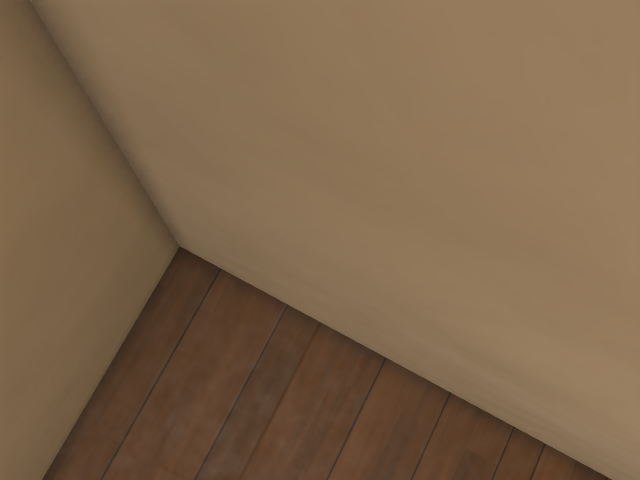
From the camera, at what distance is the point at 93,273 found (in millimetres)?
798

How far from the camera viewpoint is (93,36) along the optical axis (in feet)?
1.178

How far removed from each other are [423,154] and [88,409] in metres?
1.220

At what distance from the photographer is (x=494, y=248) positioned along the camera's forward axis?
356mm

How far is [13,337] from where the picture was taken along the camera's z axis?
632mm

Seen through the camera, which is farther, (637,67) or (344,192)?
(344,192)

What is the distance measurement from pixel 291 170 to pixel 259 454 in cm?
106.4

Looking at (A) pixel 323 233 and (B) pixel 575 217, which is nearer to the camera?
(B) pixel 575 217

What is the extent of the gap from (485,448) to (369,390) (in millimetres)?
317

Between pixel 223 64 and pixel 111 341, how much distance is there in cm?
99.9

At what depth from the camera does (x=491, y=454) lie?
4.598ft

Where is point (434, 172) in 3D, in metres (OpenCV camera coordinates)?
(0.059, -0.035, 0.297)

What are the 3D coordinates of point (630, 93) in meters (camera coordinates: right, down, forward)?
(0.094, -0.045, 0.176)

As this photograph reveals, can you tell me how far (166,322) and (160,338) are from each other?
0.038 metres

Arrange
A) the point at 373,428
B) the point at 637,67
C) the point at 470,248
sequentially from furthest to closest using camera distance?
the point at 373,428, the point at 470,248, the point at 637,67

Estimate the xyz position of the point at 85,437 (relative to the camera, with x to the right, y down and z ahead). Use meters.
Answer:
(-0.515, 0.433, 1.275)

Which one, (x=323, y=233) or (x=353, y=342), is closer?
(x=323, y=233)

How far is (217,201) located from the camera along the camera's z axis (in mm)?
648

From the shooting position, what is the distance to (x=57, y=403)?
100.7 cm

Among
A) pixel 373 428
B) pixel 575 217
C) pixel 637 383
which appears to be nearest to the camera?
pixel 575 217

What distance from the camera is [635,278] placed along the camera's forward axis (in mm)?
296

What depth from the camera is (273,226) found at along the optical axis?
623mm

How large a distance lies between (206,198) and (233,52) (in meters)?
0.391
